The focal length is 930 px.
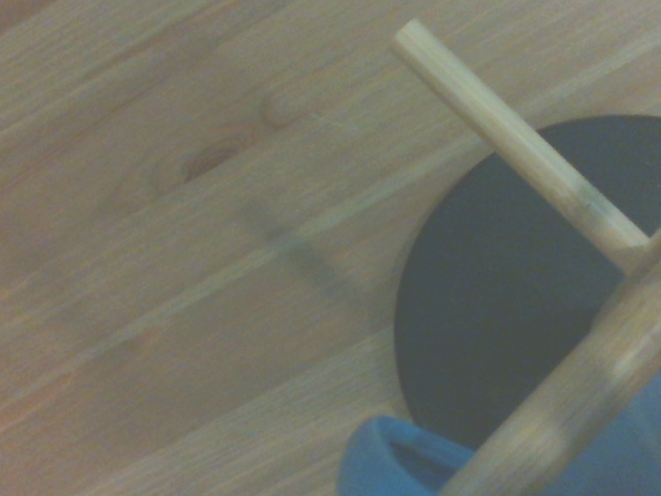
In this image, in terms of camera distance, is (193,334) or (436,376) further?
(193,334)

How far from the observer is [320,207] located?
1.217ft

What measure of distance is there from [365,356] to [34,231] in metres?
0.151

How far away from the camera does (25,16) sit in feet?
1.348

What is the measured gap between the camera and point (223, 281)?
37.4cm

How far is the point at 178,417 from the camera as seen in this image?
369 millimetres

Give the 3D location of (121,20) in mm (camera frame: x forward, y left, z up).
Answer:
(401, 90, 98)

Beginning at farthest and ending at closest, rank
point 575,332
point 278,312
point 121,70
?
1. point 121,70
2. point 278,312
3. point 575,332

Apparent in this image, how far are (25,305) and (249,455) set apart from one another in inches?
4.53

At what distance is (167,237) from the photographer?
38.2 cm

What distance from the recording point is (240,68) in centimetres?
38.7

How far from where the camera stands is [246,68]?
15.20 inches

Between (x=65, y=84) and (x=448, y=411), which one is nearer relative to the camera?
(x=448, y=411)

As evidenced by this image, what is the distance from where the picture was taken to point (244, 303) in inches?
14.61

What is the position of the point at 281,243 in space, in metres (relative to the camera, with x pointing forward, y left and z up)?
(0.372, 0.019, 0.002)

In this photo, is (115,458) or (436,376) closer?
(436,376)

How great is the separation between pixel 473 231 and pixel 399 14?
9.6 centimetres

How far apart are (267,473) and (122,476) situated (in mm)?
60

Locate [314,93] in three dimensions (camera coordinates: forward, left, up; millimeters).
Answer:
(379, 7, 63)

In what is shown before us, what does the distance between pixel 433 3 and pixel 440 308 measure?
0.405ft

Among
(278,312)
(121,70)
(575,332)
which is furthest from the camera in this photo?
(121,70)

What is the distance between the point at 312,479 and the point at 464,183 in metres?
0.126

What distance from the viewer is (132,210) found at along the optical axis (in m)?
0.387
